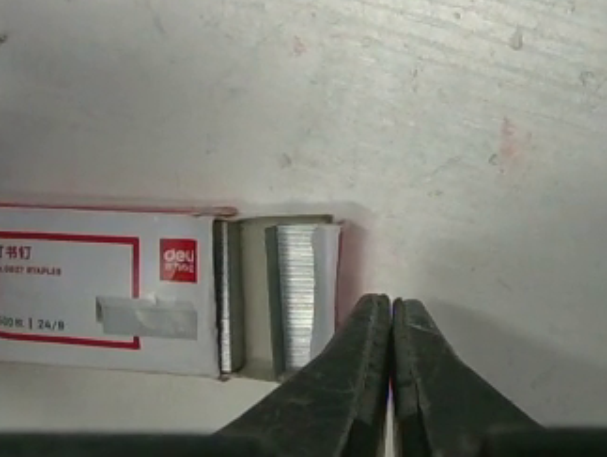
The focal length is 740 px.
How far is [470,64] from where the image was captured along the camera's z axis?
0.162 m

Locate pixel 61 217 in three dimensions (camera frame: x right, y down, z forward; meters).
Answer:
(-0.057, -0.003, 0.185)

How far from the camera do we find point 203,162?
184 millimetres

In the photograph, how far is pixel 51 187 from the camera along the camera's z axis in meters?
0.197

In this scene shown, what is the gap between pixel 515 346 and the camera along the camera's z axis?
165 millimetres

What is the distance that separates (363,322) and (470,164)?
0.183 ft

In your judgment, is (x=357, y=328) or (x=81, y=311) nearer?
(x=357, y=328)

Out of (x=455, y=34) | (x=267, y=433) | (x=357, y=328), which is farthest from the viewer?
(x=455, y=34)

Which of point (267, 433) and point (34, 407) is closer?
point (267, 433)

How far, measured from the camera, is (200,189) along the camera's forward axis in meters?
0.185

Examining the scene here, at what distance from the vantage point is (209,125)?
7.17 inches

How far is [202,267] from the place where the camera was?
6.95 inches

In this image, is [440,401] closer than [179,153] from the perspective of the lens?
Yes

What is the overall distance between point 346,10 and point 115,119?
64mm

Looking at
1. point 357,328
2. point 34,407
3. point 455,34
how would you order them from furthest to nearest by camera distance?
point 34,407
point 455,34
point 357,328

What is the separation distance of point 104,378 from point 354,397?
4.76 inches

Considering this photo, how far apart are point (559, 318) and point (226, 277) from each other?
0.254ft

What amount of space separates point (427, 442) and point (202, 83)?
125 millimetres

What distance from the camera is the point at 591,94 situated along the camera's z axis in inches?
6.08

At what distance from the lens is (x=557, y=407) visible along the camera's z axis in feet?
0.537

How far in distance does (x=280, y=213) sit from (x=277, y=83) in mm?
31

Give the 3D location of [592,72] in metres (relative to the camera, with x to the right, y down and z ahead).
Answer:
(0.063, -0.034, 0.154)

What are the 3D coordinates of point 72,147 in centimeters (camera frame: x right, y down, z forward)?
(-5.7, -2.0, 19.4)
